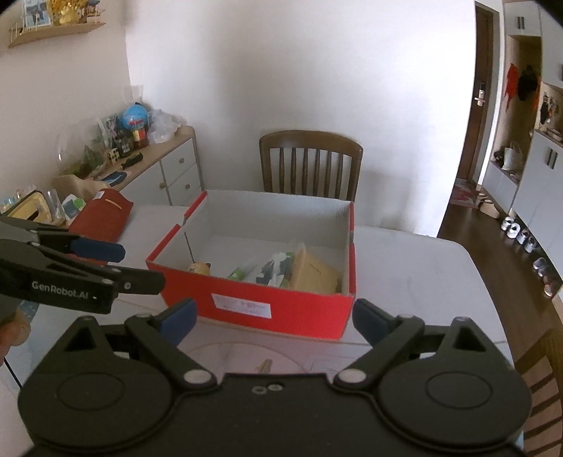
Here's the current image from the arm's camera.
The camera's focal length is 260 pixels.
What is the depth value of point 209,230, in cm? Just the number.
52.6
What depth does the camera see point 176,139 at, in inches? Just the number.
42.9
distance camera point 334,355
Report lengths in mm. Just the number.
328
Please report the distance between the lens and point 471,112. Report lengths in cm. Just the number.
193.9
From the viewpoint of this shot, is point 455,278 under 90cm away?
Yes
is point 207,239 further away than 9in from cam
Yes
